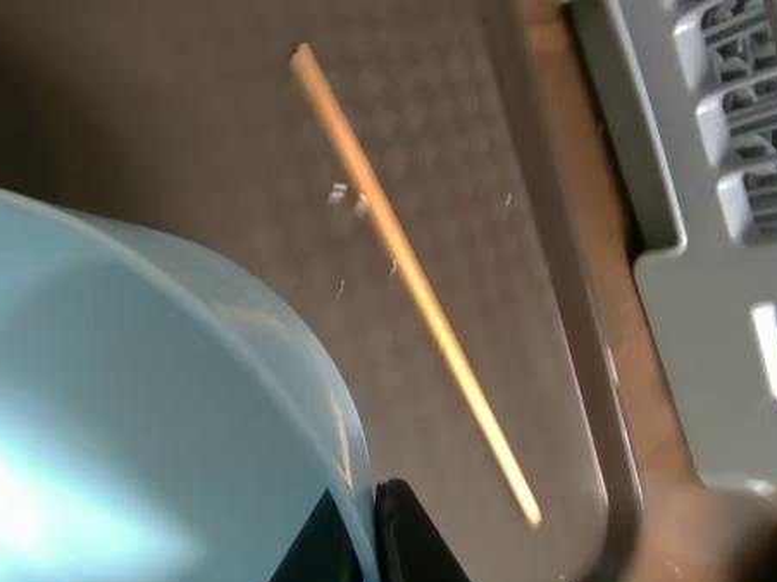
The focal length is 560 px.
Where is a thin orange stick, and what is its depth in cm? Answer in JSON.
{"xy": [302, 62], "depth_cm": 22.5}
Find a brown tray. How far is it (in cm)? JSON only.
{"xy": [119, 109], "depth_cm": 18.8}
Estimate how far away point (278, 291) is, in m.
0.21
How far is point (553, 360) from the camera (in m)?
0.29
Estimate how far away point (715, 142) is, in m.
0.27
